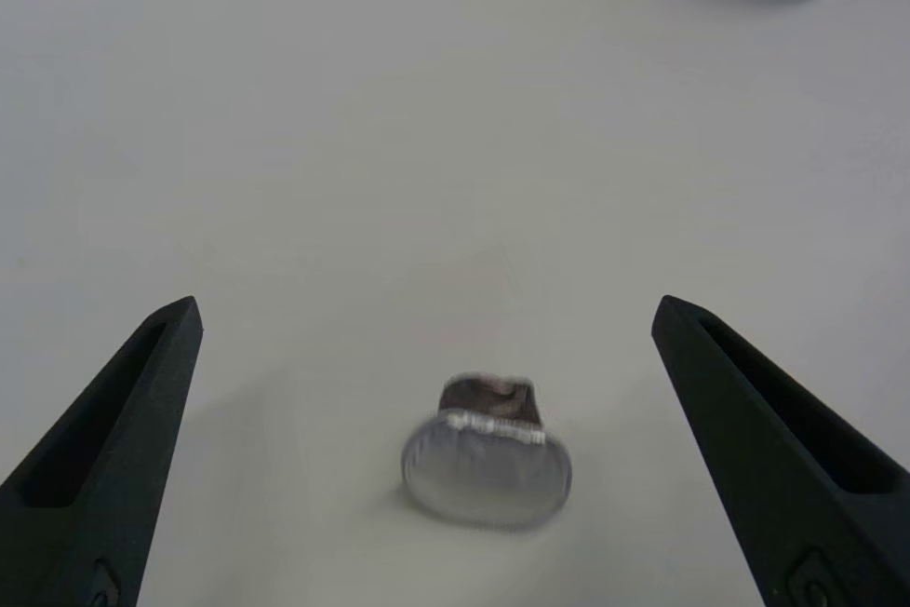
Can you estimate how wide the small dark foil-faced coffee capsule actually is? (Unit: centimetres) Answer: about 3.3 centimeters
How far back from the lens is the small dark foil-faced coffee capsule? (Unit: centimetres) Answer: about 12.6 centimeters
